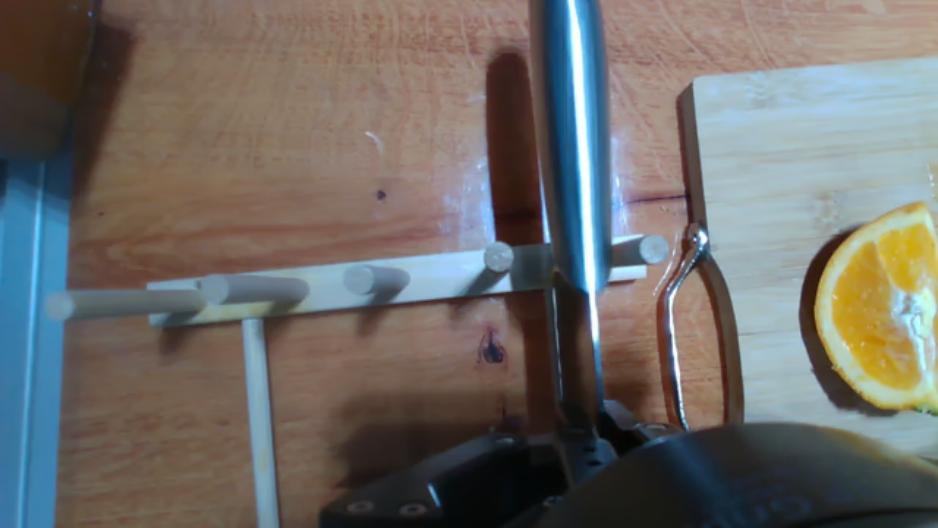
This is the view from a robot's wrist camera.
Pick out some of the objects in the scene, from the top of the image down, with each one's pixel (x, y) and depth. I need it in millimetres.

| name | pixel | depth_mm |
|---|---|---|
| bamboo cutting board | [783, 165] | 285 |
| orange half | [875, 304] | 255 |

